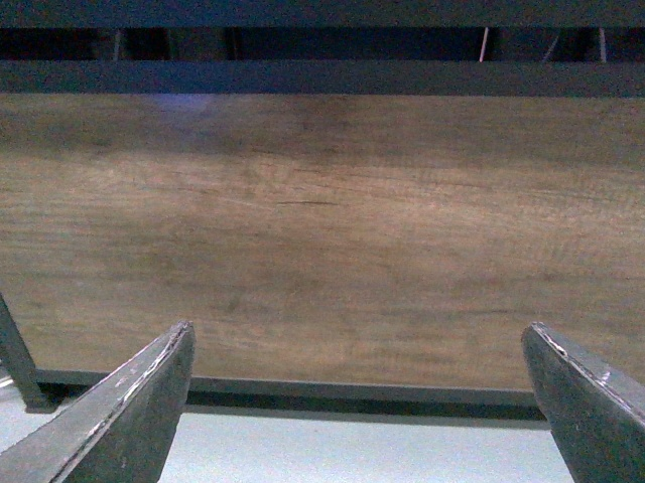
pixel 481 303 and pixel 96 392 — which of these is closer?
pixel 96 392

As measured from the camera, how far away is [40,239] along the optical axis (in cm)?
47.4

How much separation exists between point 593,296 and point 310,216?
0.348 metres

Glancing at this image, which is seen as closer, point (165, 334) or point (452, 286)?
point (165, 334)

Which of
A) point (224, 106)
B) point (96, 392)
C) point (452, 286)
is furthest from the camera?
point (452, 286)

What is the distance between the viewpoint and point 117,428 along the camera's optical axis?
0.068 meters

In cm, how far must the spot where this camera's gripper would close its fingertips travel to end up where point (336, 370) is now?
49.5

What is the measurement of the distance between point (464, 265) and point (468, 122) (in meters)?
0.165

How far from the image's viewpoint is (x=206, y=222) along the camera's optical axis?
1.484ft

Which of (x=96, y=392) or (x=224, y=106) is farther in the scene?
(x=224, y=106)

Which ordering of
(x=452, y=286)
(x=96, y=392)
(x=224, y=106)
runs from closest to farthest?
(x=96, y=392)
(x=224, y=106)
(x=452, y=286)

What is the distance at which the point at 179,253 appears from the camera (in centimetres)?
47.5

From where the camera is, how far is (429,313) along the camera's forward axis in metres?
0.503

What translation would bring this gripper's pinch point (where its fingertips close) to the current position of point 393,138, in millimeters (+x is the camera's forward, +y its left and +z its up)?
(290, -61, 128)

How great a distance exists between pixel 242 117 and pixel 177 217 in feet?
0.462

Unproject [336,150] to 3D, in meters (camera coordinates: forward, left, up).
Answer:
(0.400, -0.013, 0.096)

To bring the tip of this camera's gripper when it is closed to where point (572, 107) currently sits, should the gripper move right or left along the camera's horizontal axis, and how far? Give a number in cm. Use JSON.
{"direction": "right", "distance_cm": 22.4}

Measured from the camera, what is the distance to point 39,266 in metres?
0.495

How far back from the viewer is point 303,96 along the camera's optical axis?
14.76 inches

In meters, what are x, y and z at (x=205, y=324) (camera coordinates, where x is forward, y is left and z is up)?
(0.536, 0.157, -0.105)

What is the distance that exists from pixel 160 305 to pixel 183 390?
1.518 ft

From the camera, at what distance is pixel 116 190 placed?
0.436 m

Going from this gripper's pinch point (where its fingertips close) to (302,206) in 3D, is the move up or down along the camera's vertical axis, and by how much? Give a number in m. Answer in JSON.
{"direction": "up", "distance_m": 0.065}

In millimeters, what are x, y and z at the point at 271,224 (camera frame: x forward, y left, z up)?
(449, 57, 24)

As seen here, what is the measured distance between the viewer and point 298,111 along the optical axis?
15.06 inches

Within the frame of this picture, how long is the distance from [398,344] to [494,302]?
13.5cm

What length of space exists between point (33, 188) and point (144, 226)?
0.124 m
